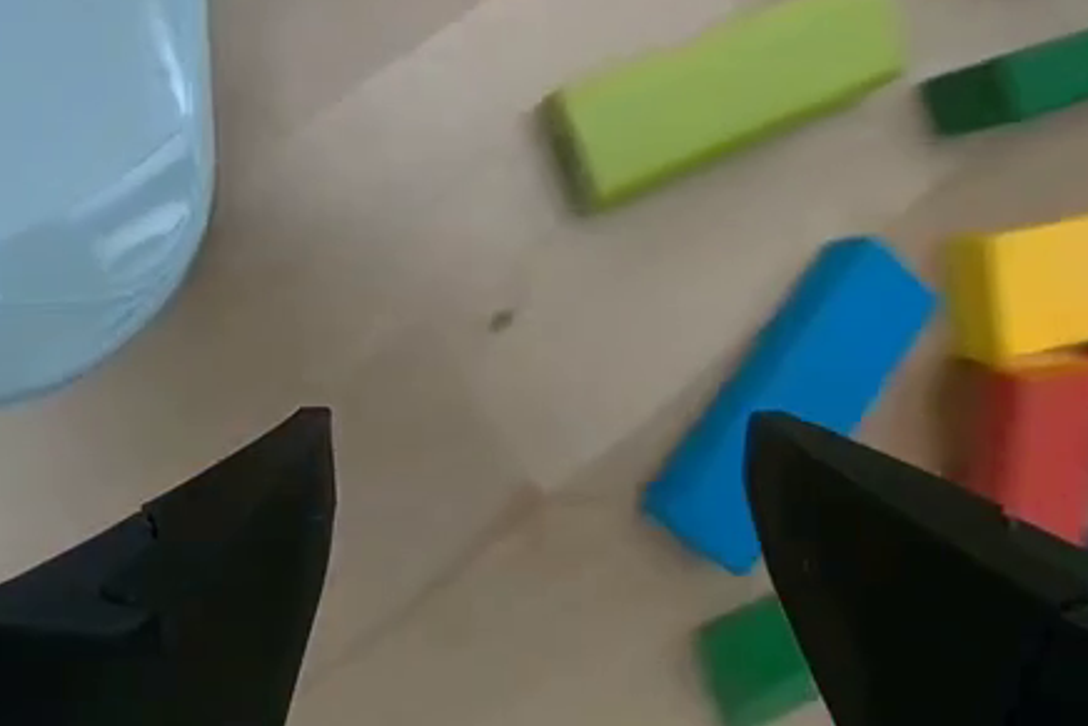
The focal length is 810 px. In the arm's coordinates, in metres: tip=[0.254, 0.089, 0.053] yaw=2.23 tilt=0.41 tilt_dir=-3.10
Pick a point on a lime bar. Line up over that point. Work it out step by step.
Lime bar: at (724, 88)
Going straight down, the gripper lands at: (442, 406)
Gap right in the picture ≈ 0.054 m
Gap up in the picture ≈ 0.065 m
Picture right, in the arm's axes = (cos(yaw), sin(yaw)) = (cos(2.23), sin(2.23)) = (-0.612, 0.790)
Picture up, in the arm's axes = (-sin(yaw), cos(yaw)) = (-0.790, -0.612)
Move = gap right · picture right + gap up · picture up = 0.054 · (-0.612, 0.790) + 0.065 · (-0.790, -0.612) = (-0.084, 0.003) m
New position = tip + move = (0.254, 0.089) + (-0.084, 0.003) = (0.170, 0.092) m
Length of the move = √((-0.084)² + 0.003²) = 0.084 m
Lined up already (within 0.02 m)? 0.084 ≥ 0.02, so no
